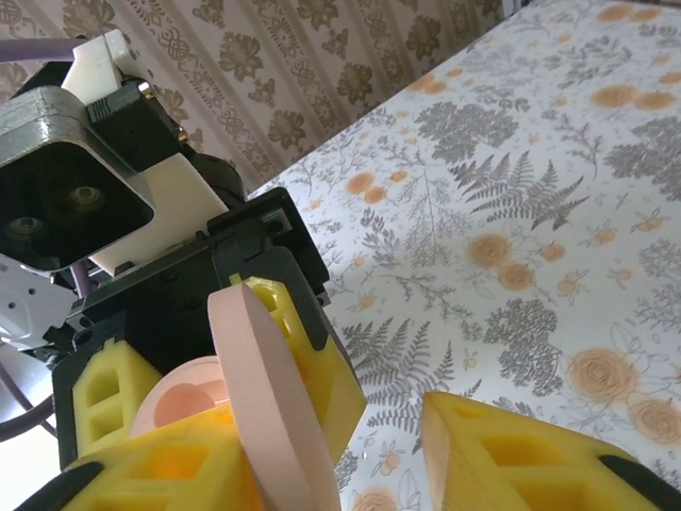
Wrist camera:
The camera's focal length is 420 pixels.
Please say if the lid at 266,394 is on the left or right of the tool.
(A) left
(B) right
(A)
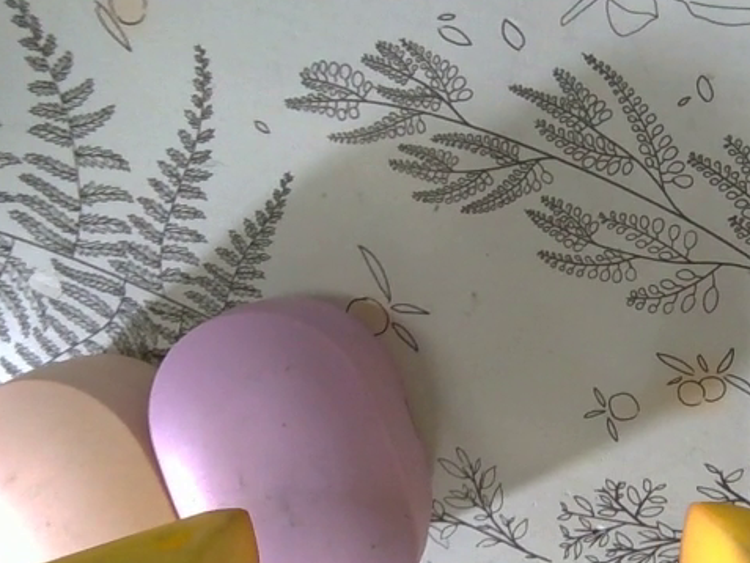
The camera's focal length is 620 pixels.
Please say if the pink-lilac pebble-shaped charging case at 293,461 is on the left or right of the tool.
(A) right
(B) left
(B)
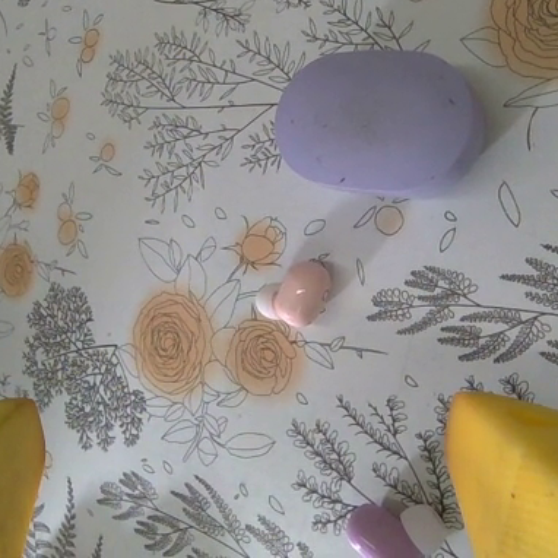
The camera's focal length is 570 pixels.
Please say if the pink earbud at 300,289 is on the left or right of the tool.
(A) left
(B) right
(B)
